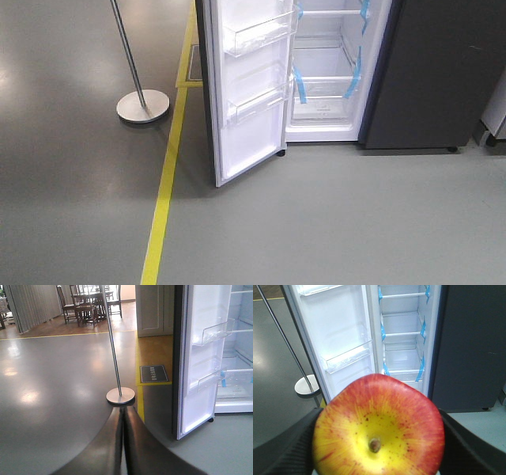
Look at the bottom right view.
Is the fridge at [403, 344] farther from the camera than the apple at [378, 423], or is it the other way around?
fridge
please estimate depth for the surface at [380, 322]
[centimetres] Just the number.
122.9
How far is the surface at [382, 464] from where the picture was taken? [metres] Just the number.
0.086
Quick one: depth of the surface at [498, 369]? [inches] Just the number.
49.8
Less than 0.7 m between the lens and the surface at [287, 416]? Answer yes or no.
No.
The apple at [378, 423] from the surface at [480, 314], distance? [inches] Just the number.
44.2
